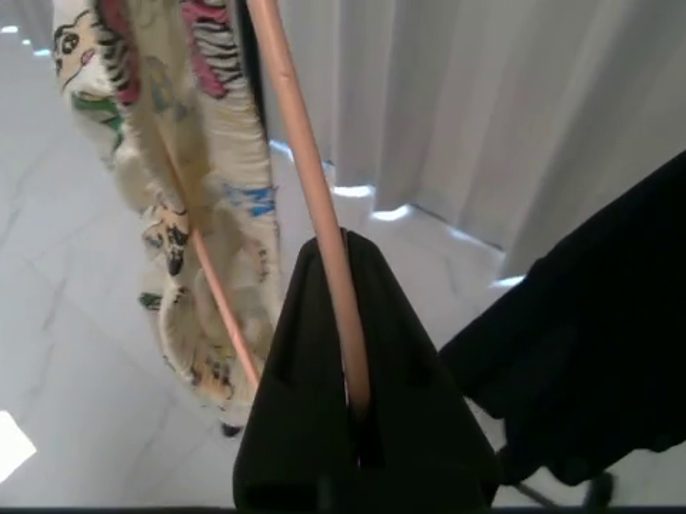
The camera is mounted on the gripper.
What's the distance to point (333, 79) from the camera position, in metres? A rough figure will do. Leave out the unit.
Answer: 1.36
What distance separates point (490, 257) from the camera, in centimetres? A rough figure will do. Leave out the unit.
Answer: 142
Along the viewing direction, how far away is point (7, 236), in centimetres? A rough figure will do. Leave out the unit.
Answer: 135
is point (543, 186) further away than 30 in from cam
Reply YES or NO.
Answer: YES.
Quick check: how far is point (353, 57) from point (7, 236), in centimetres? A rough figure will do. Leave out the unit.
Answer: 118
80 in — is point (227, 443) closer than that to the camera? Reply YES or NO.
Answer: YES.
